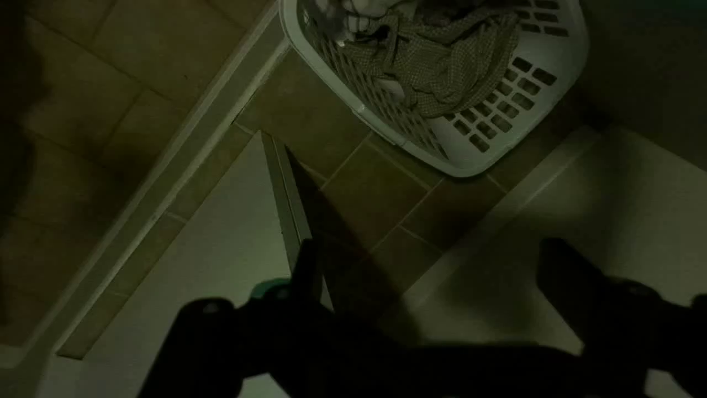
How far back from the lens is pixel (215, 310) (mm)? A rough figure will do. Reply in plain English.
107 millimeters or so.

